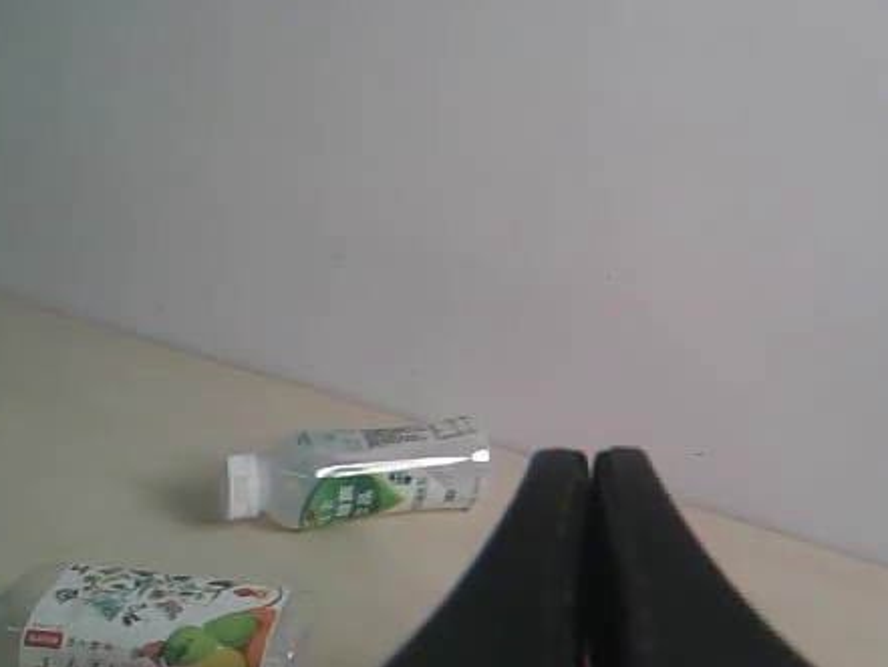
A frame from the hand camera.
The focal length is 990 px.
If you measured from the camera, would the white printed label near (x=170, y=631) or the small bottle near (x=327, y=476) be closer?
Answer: the white printed label
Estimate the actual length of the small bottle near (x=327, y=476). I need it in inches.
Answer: 6.8 inches
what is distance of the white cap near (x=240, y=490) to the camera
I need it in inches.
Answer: 24.9 inches
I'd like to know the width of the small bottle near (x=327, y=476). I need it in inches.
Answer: 2.2 inches
